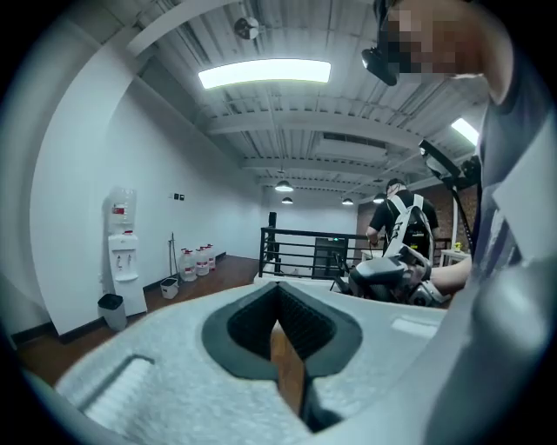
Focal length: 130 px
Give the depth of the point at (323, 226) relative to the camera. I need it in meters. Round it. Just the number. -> 5.13
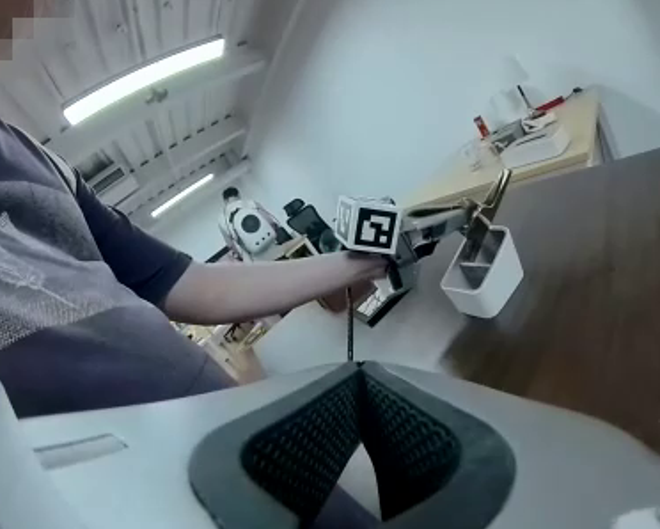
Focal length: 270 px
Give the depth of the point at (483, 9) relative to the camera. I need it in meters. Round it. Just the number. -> 0.98
